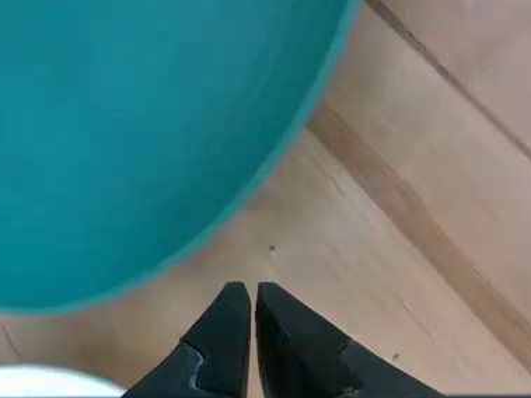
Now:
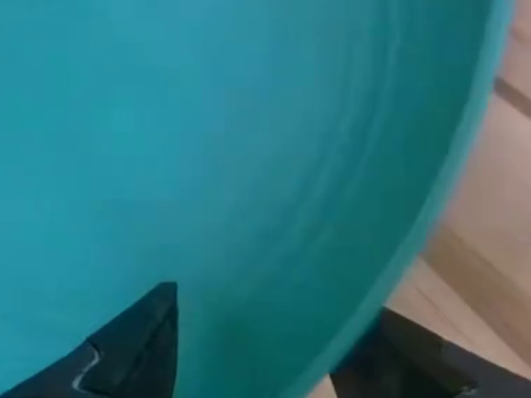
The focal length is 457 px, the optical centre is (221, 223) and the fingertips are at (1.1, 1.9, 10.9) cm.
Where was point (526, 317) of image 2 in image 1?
[386, 181]
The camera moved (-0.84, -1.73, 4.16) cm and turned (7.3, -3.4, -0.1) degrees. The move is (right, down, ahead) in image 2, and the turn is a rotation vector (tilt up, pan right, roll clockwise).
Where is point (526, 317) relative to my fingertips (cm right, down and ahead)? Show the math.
In image 1: (386, 181)
Lens distortion: small
With the camera's turn undone = (386, 181) rotated by (-7.3, 3.4, 0.1) degrees = (417, 239)
Shift in x = 417 - 526 = -109 px
Pixels from centre = 417 - 221 = 196 px
Depth = (focal length * move right - pixels from centre * move ahead) / shift = (457 * (-0.84) - 196 * 4.16) / (-109) = (-383.88 - 815.36) / (-109) = -1199.24 / (-109) = 11.0 cm
Right of the camera = (x - centre x) * depth / focal length = (526 - 221) * 11.0 / 457 = 7.3 cm
Down from the camera = (y - centre y) * depth / focal length = (317 - 223) * 11.0 / 457 = 2.3 cm
Offset = (right, down, depth) - fingertips = (7.3, 2.3, 11.0) - (1.1, 1.9, 10.9) = (6.2, 0.4, 0.1) cm
Between the fingers? no
